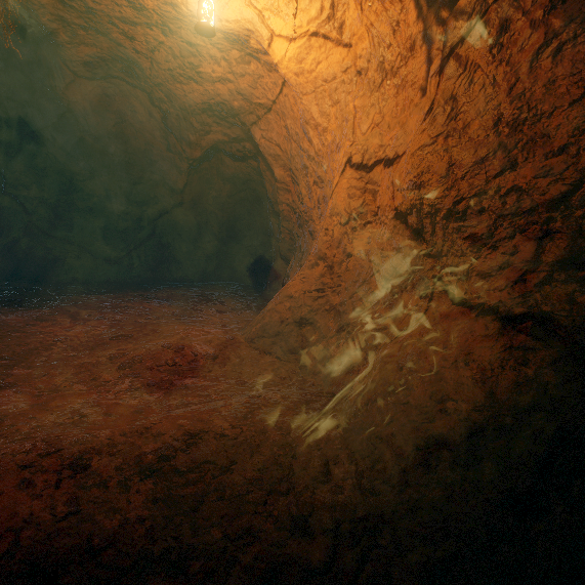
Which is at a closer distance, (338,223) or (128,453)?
(128,453)

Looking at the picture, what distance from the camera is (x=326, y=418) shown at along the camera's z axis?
7.81 ft

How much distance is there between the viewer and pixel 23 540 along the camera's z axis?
133 centimetres

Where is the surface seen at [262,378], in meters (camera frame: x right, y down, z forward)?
(-0.31, 0.92, 3.54)

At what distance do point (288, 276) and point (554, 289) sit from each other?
16.9 feet

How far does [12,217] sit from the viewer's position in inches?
298

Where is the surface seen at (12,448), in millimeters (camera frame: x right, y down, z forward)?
(-1475, 821, 1785)

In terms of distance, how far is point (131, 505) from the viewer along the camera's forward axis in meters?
1.53

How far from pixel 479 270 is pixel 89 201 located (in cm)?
893

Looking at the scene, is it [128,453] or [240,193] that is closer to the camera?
[128,453]

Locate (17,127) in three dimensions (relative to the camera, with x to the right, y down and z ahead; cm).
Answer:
(-616, -372, 746)

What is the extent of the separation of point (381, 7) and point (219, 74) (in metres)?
3.57

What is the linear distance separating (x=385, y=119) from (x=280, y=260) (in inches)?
178

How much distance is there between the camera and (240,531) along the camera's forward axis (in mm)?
1441

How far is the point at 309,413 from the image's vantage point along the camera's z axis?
7.97 feet

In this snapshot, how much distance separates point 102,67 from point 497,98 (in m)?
7.50

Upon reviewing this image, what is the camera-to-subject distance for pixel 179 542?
1.37 metres

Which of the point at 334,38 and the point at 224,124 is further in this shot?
the point at 224,124

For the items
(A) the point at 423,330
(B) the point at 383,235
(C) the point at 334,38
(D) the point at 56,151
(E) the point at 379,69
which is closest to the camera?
(A) the point at 423,330

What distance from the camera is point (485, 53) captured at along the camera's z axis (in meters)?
2.18

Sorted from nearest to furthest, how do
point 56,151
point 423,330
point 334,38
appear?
point 423,330 < point 334,38 < point 56,151

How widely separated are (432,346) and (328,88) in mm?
4086

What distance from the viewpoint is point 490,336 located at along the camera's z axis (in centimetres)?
178
